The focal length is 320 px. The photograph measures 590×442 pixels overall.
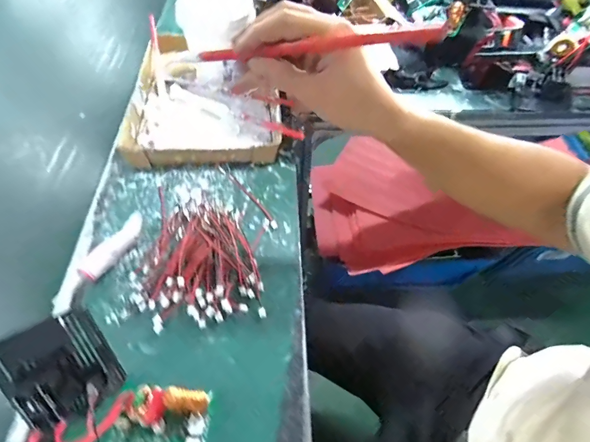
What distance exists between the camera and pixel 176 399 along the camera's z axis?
11.74 inches

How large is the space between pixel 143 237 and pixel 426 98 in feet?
1.759

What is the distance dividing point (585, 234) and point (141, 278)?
0.459 meters

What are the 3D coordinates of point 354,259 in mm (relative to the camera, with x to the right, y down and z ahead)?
(178, 116, 973)

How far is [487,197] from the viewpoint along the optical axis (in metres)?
0.339

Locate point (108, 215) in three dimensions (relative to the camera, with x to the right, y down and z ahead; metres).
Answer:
(-0.256, -0.008, 0.446)

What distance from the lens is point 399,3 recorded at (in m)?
0.609

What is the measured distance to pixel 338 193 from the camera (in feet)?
3.415

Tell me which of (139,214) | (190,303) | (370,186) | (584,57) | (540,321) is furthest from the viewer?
(370,186)

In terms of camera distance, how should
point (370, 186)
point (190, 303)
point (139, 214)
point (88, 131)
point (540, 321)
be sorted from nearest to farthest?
1. point (190, 303)
2. point (139, 214)
3. point (540, 321)
4. point (370, 186)
5. point (88, 131)

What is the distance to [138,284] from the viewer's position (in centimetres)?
39.3

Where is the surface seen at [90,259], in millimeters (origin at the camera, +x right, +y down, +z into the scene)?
(-245, 46, 388)

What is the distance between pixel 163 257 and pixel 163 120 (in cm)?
26.1

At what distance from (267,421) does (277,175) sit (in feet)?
1.054

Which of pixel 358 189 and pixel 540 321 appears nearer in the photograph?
pixel 540 321

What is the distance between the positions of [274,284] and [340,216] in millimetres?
649

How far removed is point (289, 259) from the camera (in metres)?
0.419

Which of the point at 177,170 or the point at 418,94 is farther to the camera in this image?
the point at 418,94

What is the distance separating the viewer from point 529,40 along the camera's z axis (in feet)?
2.082

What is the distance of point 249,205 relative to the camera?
0.460 meters

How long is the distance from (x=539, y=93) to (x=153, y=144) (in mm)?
674

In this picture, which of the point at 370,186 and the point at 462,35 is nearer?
the point at 462,35

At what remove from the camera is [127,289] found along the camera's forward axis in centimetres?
38.9
